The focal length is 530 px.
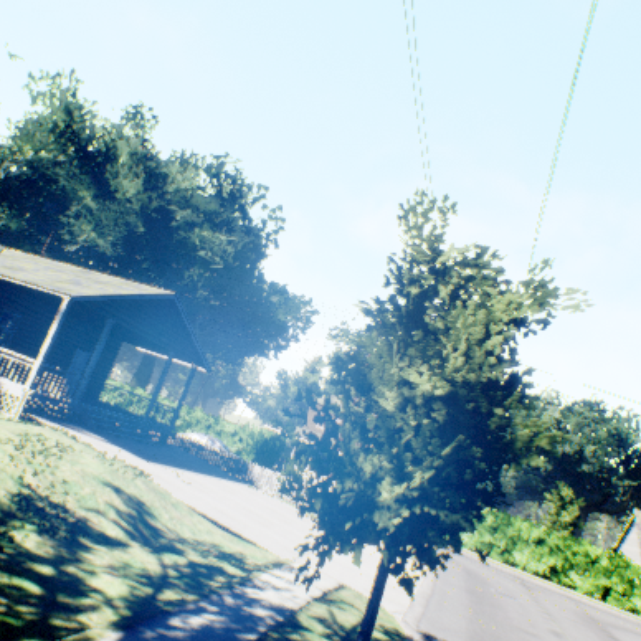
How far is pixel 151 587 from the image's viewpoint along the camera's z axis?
825cm

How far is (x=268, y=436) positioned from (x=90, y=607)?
4257cm

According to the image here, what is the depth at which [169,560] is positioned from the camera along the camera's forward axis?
32.7ft

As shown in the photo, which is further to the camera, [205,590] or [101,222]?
[101,222]

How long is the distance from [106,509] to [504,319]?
872 centimetres

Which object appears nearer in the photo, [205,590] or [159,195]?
[205,590]

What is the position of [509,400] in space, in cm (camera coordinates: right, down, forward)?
(213, 92, 621)

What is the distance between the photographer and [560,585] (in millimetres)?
38412

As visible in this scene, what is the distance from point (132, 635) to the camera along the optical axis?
20.3ft

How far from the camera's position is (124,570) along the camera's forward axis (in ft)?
28.0

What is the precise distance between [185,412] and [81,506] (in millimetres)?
37757

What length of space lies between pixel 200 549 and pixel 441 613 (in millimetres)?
7033

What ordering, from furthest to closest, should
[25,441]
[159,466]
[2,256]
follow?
[2,256]
[159,466]
[25,441]

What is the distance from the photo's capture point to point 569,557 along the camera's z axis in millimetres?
37361

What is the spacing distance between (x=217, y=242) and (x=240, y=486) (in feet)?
155

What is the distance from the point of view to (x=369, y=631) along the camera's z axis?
658 cm

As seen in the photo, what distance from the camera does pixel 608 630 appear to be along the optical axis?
23.7 metres

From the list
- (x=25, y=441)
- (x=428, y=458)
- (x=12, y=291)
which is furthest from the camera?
(x=12, y=291)

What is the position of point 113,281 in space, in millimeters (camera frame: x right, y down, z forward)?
(-9124, -1686, 22510)

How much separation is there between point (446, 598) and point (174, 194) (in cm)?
6062

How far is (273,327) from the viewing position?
74243 mm

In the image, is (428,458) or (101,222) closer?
(428,458)

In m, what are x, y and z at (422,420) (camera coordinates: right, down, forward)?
(1.07, 1.08, 5.76)
